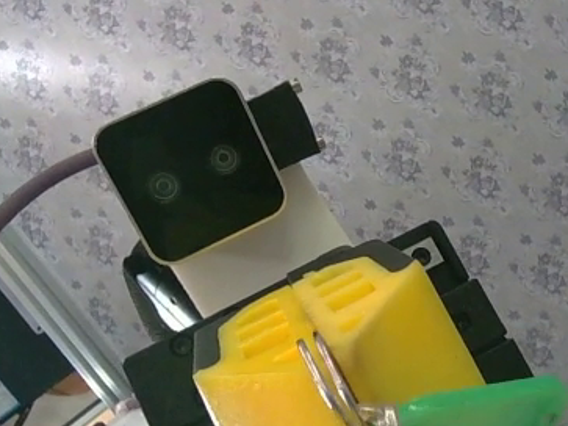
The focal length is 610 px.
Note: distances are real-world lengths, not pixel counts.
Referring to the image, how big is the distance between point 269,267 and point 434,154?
50.0 cm

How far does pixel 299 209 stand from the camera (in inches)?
7.32

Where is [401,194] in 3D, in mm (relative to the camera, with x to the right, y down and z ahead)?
(129, -20, 664)

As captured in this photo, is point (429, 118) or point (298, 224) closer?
point (298, 224)

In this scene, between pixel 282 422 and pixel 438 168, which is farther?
pixel 438 168

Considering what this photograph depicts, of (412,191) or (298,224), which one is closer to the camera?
(298,224)

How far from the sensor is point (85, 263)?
764 millimetres

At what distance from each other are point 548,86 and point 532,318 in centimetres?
25.2

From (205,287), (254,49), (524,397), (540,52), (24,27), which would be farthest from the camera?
(24,27)

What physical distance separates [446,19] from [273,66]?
0.19 metres

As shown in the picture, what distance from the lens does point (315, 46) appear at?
66.2cm

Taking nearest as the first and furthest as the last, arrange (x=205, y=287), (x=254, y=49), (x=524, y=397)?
1. (x=524, y=397)
2. (x=205, y=287)
3. (x=254, y=49)

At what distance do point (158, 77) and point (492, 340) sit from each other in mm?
600

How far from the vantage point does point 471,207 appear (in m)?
0.65

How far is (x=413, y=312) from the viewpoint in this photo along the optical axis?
4.33 inches

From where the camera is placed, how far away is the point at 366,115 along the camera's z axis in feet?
2.17

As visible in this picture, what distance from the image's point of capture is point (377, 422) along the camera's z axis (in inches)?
3.48

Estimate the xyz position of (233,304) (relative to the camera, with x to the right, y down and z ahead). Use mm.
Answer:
(-14, 26, 174)

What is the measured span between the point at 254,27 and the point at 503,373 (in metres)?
0.57

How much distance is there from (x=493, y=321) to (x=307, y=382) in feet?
0.32

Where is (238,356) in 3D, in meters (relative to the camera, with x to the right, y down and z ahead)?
(-0.008, 0.028, 0.118)

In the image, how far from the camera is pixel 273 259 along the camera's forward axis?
0.18 metres

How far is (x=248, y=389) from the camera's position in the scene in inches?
4.16
